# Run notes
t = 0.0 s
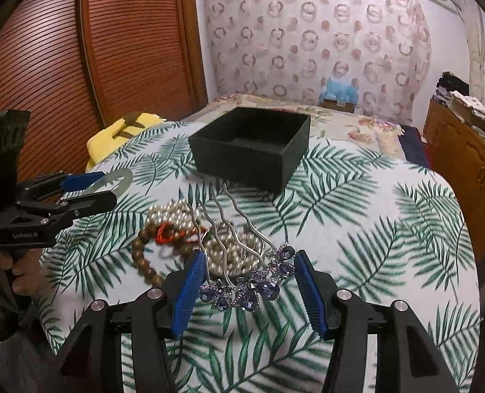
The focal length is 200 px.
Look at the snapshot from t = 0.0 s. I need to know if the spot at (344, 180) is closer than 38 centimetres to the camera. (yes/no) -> yes
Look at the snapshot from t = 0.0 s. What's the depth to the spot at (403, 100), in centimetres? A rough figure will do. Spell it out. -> one hundred thirty-three centimetres
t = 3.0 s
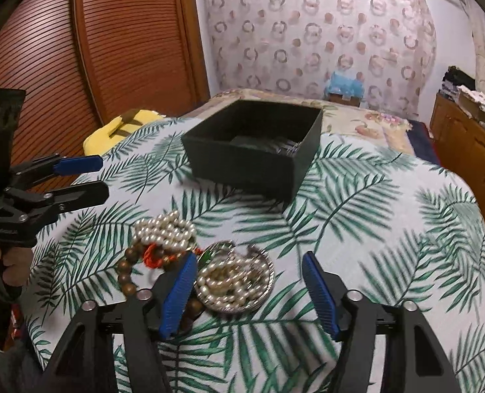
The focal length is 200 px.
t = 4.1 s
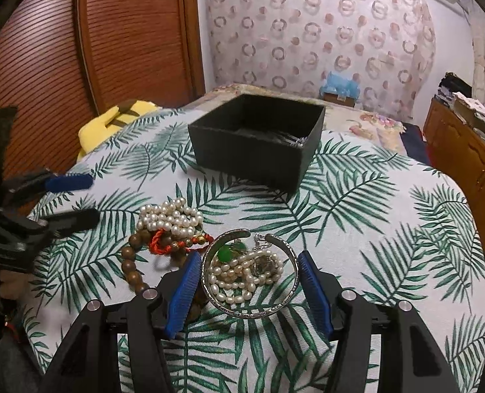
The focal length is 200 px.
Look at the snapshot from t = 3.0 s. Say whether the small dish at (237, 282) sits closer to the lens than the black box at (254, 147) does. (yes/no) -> yes
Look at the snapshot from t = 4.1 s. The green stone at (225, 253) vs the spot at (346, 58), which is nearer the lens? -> the green stone at (225, 253)
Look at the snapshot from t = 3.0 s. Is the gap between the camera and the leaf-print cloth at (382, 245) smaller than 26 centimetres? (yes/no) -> yes
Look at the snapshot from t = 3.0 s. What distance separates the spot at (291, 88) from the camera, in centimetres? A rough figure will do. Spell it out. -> one hundred eighty-four centimetres
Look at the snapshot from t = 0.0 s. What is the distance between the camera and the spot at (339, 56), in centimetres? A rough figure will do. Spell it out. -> one hundred forty-four centimetres
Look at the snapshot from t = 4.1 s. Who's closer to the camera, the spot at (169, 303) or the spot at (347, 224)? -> the spot at (169, 303)
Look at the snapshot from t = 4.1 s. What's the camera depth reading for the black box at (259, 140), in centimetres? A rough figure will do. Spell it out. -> eighteen centimetres
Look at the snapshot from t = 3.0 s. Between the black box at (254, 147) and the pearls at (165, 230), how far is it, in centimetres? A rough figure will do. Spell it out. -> eleven centimetres
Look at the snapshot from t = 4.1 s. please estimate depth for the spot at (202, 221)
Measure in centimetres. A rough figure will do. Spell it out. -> eighteen centimetres
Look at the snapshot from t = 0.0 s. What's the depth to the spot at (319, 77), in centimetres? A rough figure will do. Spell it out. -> one hundred sixty-six centimetres
